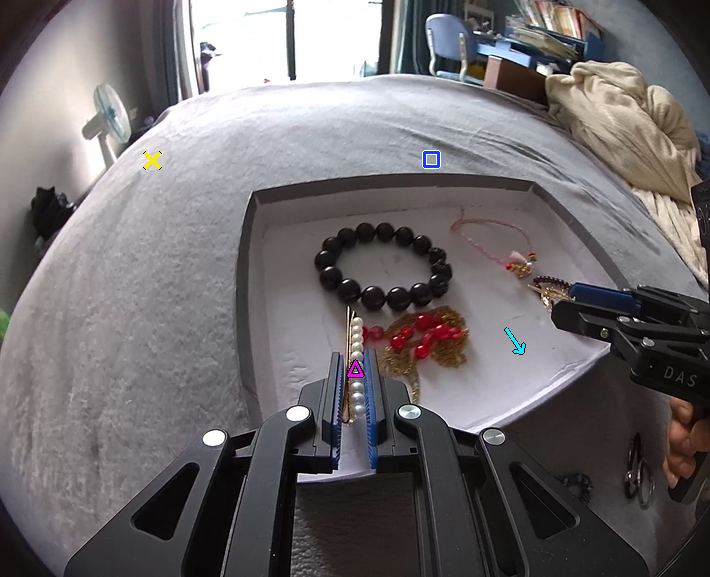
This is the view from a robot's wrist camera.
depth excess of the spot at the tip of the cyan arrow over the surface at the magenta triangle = 3.5 centimeters
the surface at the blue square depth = 31.7 centimeters
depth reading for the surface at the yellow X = 31.3 centimeters
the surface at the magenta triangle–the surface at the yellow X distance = 45.8 centimeters
